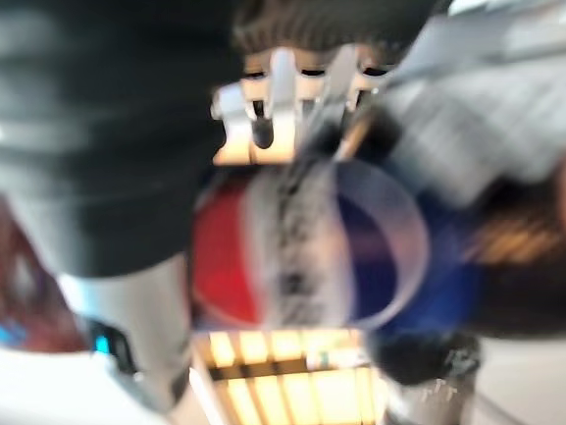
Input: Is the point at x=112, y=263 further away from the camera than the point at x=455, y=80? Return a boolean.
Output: False
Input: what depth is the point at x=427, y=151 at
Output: Around 12.1 cm.
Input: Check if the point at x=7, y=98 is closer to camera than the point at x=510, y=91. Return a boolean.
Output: True
